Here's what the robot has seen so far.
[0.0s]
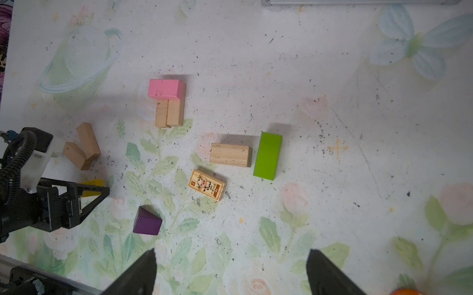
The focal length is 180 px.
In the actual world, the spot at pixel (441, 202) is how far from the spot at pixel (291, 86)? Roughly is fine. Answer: About 230 mm
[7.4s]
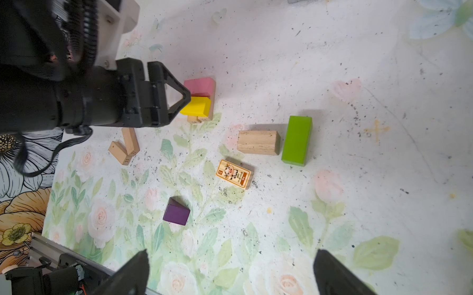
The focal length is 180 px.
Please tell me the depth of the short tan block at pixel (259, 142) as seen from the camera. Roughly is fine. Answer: About 264 mm
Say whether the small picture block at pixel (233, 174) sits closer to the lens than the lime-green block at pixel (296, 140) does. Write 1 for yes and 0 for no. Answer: 0
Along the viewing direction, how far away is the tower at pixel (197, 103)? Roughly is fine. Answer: About 329 mm
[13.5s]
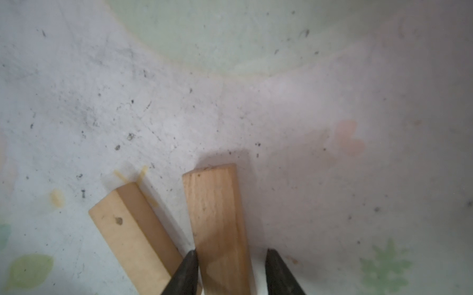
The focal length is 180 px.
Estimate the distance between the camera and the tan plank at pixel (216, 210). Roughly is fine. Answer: About 82 mm
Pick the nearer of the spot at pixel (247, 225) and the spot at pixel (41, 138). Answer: The spot at pixel (247, 225)
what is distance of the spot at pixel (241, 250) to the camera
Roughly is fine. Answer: About 83 mm
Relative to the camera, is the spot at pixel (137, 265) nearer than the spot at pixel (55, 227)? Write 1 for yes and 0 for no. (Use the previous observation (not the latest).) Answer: 1
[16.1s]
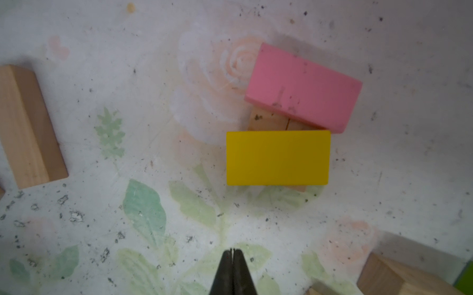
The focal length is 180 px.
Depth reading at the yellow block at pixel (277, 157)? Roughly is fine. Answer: About 104 mm
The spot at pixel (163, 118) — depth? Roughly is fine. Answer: About 131 mm
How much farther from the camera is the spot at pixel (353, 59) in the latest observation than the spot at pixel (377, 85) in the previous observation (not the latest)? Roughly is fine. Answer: 49 mm
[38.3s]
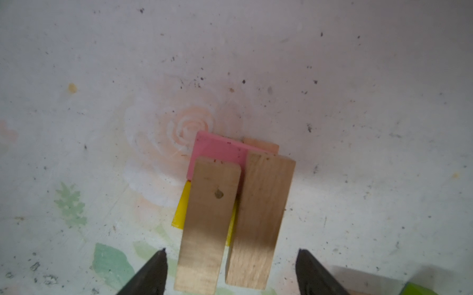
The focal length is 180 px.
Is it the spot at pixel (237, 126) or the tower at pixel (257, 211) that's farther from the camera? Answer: The spot at pixel (237, 126)
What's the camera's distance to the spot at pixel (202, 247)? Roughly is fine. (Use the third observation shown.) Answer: About 85 mm
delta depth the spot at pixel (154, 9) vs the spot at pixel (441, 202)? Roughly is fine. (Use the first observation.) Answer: About 158 mm
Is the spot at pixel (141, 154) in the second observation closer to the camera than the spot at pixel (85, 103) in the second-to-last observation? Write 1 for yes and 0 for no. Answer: 0
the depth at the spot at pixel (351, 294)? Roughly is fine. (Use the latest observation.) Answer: About 152 mm
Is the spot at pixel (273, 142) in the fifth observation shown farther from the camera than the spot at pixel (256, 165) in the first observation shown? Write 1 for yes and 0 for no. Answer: 0
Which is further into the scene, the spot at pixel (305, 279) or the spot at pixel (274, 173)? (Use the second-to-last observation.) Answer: The spot at pixel (305, 279)
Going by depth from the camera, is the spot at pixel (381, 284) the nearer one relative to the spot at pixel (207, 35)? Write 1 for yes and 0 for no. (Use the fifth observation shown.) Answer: 0
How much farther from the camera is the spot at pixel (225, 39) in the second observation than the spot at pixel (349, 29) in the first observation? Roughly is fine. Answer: 102 mm
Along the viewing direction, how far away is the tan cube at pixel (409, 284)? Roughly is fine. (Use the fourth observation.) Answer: About 110 mm
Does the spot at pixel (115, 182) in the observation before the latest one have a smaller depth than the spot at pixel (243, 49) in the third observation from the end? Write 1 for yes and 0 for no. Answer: 0
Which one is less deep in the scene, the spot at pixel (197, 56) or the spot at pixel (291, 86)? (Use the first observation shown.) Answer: The spot at pixel (291, 86)
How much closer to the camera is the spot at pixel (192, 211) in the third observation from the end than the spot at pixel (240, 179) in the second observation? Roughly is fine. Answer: 194 mm
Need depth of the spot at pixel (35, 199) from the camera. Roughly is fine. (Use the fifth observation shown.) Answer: About 132 mm
